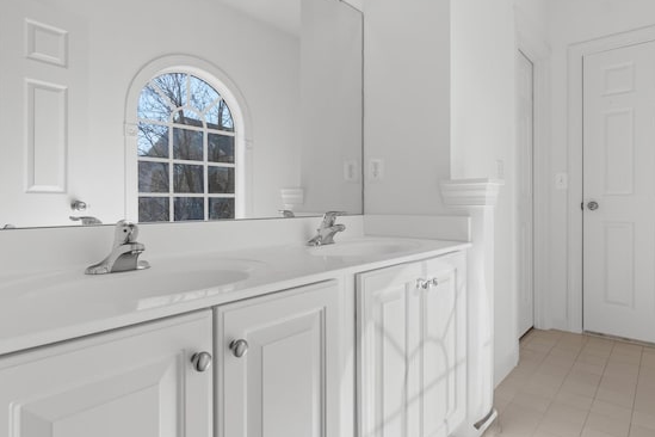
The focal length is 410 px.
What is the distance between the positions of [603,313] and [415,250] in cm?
229

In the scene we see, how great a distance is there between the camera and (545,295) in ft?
9.96

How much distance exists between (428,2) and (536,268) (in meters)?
2.10

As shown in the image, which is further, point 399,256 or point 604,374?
point 604,374

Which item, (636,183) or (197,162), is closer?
(197,162)

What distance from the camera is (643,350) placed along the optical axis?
8.56ft

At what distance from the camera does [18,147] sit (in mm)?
984

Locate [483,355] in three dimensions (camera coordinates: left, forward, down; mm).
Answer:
(-647, 1685, 564)

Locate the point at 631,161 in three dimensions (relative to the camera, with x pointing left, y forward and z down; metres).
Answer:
(-2.04, 2.69, -0.38)

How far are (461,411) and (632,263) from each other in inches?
77.6

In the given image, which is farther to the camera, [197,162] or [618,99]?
[618,99]

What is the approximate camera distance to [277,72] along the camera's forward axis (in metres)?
1.61

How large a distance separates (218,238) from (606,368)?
2.33 meters

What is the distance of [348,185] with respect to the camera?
1.98 m

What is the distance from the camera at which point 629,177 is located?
2.71 metres

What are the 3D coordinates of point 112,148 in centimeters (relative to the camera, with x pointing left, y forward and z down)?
(58, 114, -19)

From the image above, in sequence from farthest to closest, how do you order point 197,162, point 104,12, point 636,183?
point 636,183 → point 197,162 → point 104,12

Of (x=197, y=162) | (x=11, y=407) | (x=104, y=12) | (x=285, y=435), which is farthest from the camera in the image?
(x=197, y=162)

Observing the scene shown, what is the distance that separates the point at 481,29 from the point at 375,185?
93 cm

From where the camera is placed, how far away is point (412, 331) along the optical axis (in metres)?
1.28

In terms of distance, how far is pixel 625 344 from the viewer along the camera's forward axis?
272 cm

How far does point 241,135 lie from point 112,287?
71 cm

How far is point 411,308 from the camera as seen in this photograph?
4.19 ft
